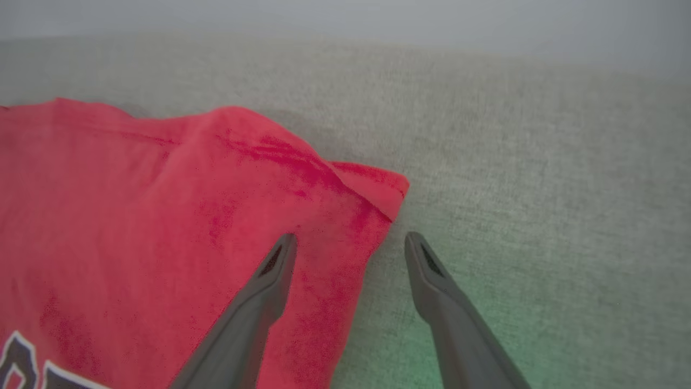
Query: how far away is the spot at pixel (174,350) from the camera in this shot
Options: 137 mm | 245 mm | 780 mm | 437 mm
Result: 137 mm
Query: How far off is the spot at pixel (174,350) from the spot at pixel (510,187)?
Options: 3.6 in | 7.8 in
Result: 7.8 in
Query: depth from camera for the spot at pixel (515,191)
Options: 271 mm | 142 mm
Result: 142 mm
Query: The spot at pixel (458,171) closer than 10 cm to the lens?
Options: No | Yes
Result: No
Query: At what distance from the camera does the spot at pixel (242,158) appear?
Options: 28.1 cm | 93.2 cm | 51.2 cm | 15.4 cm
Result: 15.4 cm
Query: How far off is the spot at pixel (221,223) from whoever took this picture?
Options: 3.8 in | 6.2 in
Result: 6.2 in
